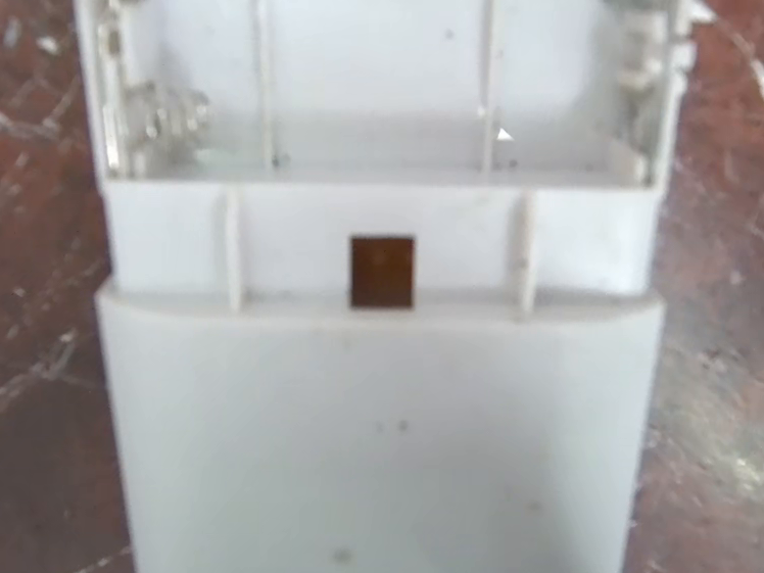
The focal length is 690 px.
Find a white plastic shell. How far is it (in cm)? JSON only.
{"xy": [386, 32], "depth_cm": 6.3}
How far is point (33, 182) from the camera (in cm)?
7.3
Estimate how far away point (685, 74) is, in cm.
7.4
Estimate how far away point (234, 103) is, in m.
0.065
